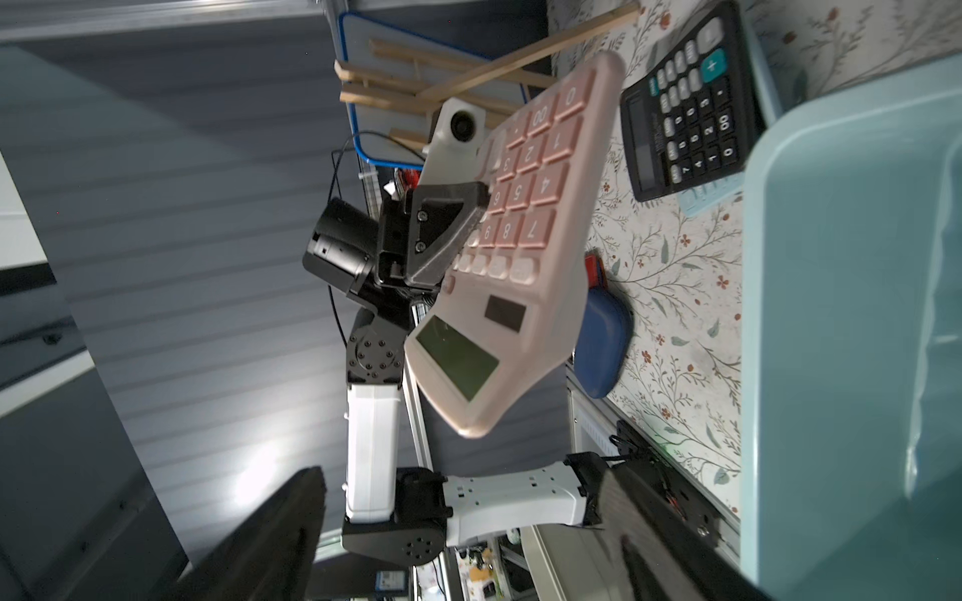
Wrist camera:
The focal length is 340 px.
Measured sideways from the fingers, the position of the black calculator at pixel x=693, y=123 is 19.9 cm right.
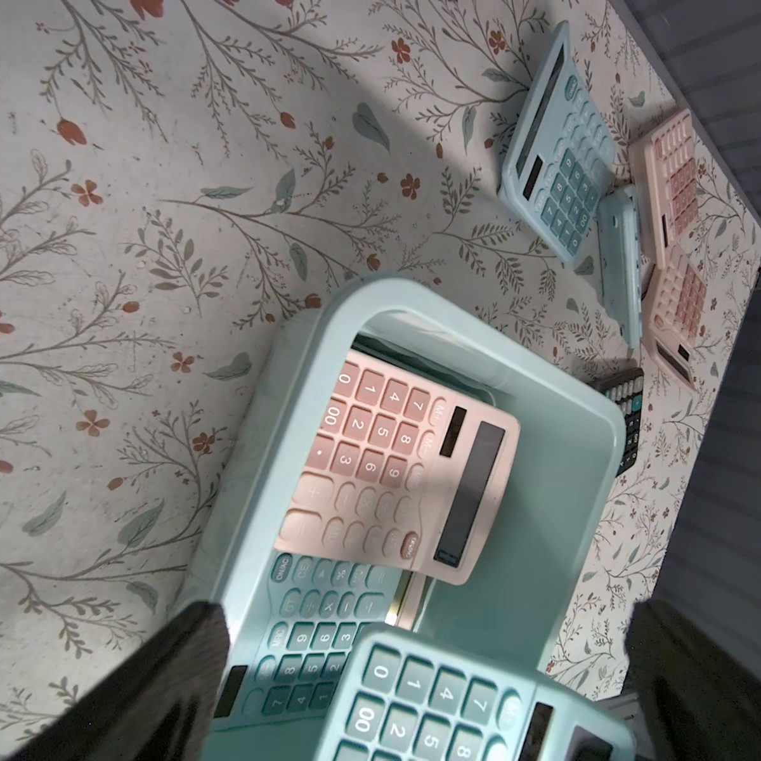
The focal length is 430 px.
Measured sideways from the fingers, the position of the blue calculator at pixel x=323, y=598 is 6.5 cm left.
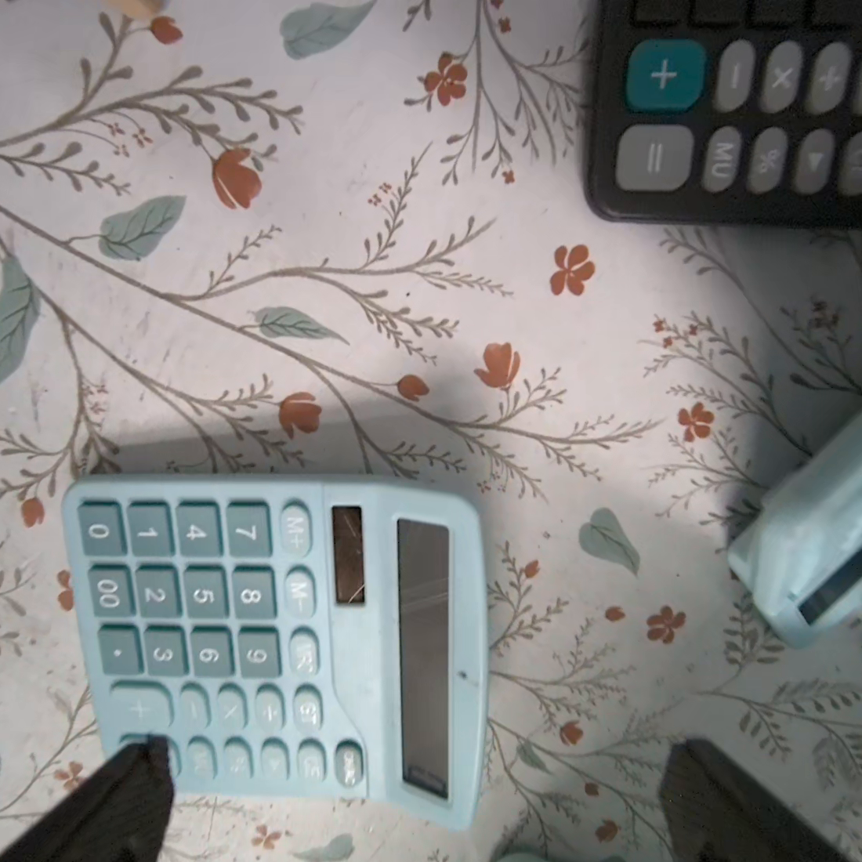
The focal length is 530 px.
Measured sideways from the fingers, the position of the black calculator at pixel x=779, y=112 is 11.2 cm right.
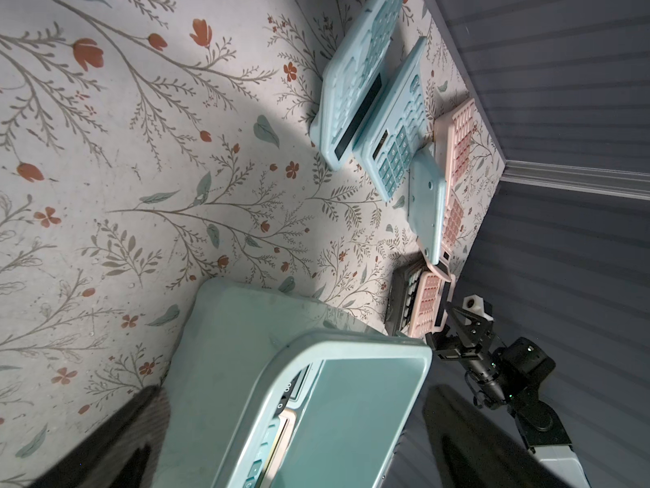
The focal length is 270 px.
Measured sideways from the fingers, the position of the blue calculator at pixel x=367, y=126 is 8.0 cm right.
